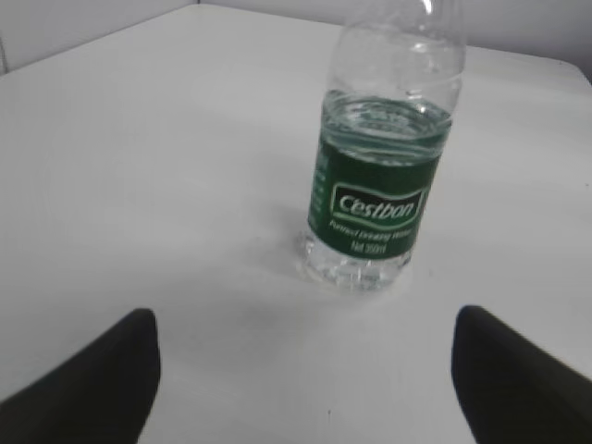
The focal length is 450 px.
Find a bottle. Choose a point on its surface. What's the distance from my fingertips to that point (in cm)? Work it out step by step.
Where the fingertips would meet: pixel (306, 341), depth ≈ 12.0 cm
Bottle: pixel (371, 178), depth ≈ 19.9 cm
Forward = object depth − fingertip depth = 19.9 − 12.0 = 7.9 cm
Right of the fingertips ≈ 3.0 cm
Down from the fingertips ≈ -4.8 cm
Total distance = √(forward² + right² + down²) = √(7.9² + 3.0² + (-4.8)²) = 9.7 cm
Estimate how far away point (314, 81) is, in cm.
49.9
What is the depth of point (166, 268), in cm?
24.3
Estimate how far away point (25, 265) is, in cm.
23.7
